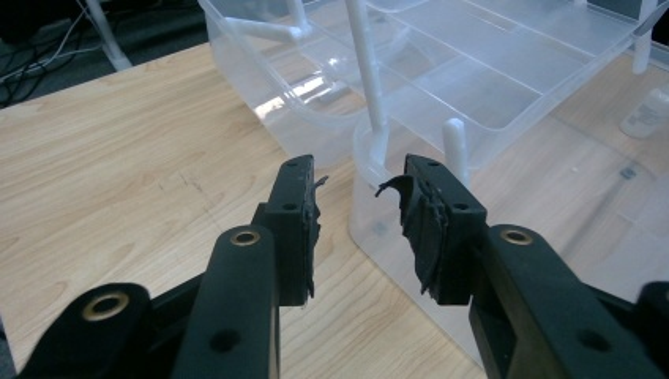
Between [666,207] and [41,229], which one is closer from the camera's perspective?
[41,229]

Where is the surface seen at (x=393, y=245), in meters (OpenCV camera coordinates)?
(0.050, 0.047, 0.288)

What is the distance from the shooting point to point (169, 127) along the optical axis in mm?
363

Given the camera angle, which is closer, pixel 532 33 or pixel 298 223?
pixel 298 223

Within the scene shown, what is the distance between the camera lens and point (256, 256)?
0.227 feet

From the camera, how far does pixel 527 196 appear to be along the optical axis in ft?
1.08

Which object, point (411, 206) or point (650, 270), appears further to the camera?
point (650, 270)

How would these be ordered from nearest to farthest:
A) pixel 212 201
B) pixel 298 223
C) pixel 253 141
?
pixel 298 223
pixel 212 201
pixel 253 141

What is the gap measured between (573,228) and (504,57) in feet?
0.56

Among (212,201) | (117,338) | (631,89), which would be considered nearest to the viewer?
(117,338)

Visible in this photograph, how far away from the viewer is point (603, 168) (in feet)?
1.18

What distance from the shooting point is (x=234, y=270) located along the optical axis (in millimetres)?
65

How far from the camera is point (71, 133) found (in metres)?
0.35

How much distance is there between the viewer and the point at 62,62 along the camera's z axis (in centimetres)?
150.5

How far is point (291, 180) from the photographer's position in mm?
97

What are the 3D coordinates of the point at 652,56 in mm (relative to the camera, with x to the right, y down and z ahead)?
(313, -131, 335)

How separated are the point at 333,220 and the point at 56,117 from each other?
0.32 metres

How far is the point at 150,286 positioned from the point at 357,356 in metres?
0.16

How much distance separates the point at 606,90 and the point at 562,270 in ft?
1.71

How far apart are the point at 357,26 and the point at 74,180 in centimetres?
29.5

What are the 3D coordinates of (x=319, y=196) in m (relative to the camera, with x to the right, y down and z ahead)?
(-0.014, 0.006, 0.316)

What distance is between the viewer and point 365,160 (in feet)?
0.69

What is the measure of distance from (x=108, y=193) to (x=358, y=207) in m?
0.23
